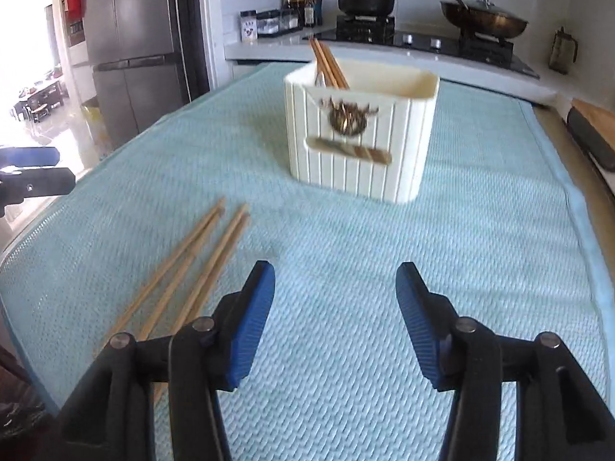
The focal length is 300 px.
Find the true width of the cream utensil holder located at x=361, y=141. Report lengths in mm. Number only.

154

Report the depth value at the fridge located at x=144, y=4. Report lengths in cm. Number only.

79.4

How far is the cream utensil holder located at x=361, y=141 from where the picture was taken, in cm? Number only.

29.8

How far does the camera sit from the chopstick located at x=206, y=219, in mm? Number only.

302

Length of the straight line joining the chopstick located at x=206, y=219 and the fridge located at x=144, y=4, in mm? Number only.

1063

